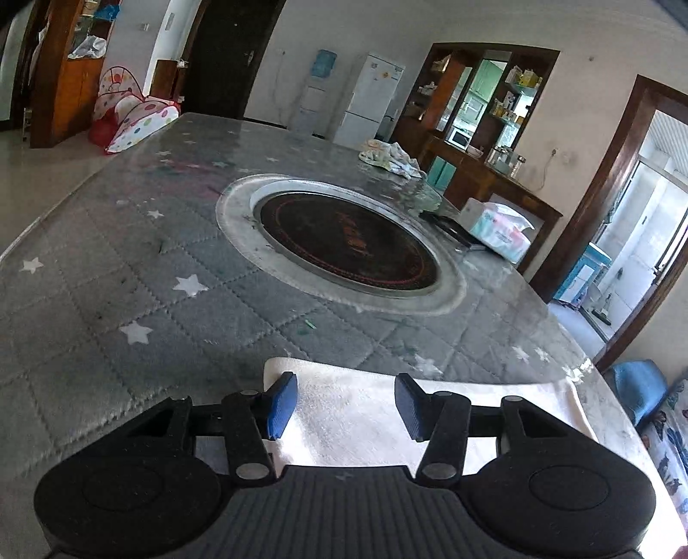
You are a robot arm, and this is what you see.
lens-to-point at column 420, row 184 distance	80.0 cm
the point at column 429, row 141 or the point at column 84, row 226 in front	the point at column 84, row 226
Euclidean distance the point at column 429, row 141 to the point at column 380, row 45	248.3 cm
depth to the point at column 167, row 168	35.2 cm
